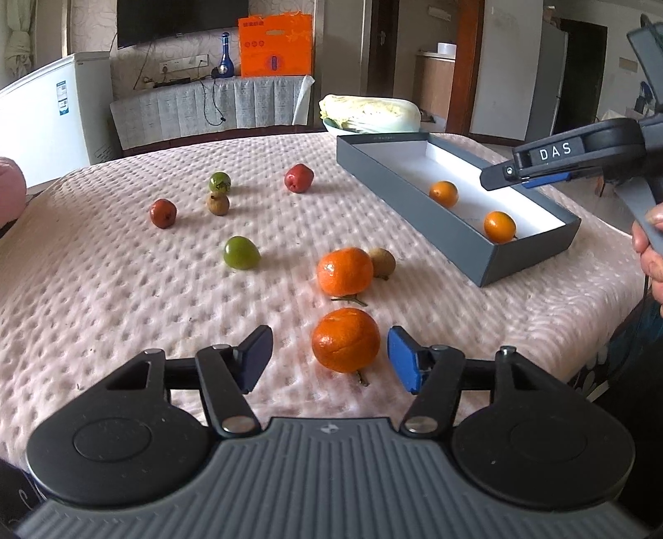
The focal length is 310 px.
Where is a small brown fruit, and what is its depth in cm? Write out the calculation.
Position in the image: (382, 262)
Edge pixels: (380, 248), (387, 279)
Size in pixels = √((387 − 380)² + (279 − 248)²) = 32 px
Real size ≈ 2.5 cm
Distance from the camera = focal length × real size ÷ size in pixels = 310 × 2.5 ÷ 32 = 24.2 cm
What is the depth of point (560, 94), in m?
2.382
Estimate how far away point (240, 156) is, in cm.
47.8
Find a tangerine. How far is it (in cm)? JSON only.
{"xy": [346, 339], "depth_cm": 16.1}
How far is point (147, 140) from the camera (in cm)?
154.9
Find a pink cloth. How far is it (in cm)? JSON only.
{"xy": [124, 290], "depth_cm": 22.0}
